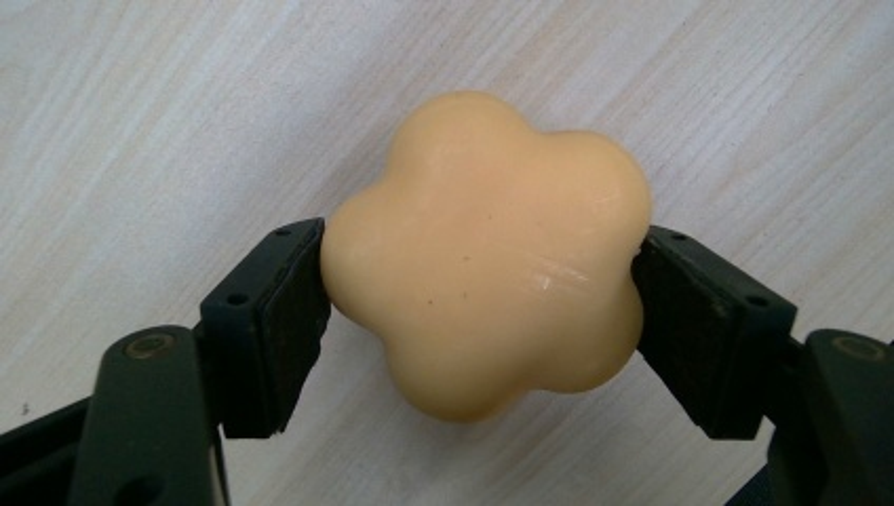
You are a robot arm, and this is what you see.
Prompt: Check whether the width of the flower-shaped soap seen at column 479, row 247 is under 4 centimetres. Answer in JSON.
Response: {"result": false}

